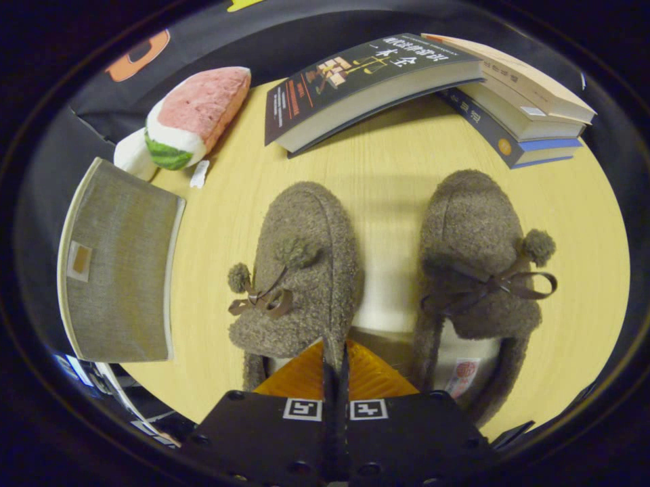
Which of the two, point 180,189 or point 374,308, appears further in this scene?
point 180,189

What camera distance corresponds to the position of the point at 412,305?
163 mm

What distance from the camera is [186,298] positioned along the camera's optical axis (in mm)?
229

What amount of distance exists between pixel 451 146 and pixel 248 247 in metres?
0.26

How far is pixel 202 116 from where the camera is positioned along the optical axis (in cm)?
22.8

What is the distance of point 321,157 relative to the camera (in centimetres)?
23.8

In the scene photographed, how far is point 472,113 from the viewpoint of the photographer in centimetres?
17.4

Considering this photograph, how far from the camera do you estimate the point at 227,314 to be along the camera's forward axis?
20.7 cm

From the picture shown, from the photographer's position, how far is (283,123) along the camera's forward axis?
0.684 feet

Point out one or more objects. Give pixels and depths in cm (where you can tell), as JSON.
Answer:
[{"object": "grey fabric storage box", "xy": [118, 264]}, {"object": "plush watermelon slice", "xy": [192, 118], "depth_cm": 21.7}, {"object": "open dark-covered book", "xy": [365, 84], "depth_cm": 15.6}, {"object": "wooden table", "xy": [392, 169], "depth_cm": 20.8}]

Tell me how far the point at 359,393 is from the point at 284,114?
11.60 inches

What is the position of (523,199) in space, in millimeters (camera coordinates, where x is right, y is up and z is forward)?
(207, 55, 152)

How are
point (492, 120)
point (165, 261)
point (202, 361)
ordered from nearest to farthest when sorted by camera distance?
point (492, 120) → point (202, 361) → point (165, 261)

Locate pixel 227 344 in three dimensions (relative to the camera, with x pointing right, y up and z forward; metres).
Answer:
(-0.110, -0.125, 0.197)

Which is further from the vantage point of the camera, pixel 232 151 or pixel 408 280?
pixel 232 151

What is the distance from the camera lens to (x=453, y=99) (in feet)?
0.62

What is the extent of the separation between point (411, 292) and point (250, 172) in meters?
0.25

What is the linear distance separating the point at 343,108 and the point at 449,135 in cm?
13.1
